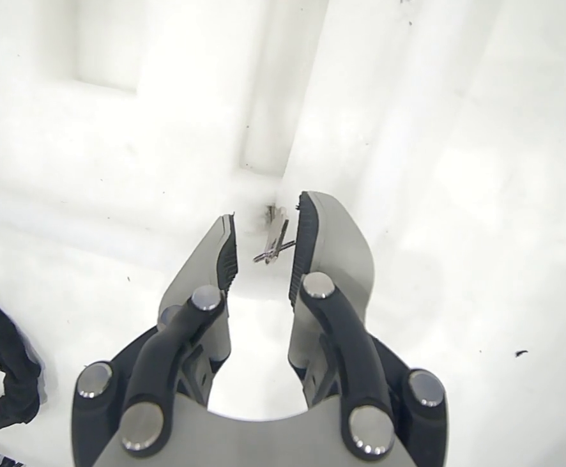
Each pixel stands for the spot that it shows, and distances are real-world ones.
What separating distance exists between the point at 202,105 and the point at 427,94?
92mm

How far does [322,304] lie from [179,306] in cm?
4.0

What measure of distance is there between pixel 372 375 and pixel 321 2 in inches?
4.84

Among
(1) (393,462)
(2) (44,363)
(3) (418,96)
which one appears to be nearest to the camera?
(1) (393,462)

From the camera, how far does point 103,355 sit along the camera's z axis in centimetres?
24.6

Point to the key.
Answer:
(274, 237)

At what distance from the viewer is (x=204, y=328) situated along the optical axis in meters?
0.078

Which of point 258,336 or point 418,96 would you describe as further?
point 258,336

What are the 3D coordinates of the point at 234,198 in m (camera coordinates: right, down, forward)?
(-0.024, -0.017, 0.145)

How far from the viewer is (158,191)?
146 millimetres

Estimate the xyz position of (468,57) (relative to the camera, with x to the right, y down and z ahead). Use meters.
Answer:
(0.085, -0.081, 0.134)

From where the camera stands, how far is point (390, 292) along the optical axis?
19.2 cm

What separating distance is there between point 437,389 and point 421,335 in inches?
5.70

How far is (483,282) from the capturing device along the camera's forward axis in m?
0.183

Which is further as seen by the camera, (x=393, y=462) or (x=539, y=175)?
(x=539, y=175)

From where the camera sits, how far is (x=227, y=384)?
243 mm

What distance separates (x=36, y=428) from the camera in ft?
1.018

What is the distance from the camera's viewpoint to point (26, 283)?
0.223 metres

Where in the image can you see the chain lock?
(18, 379)
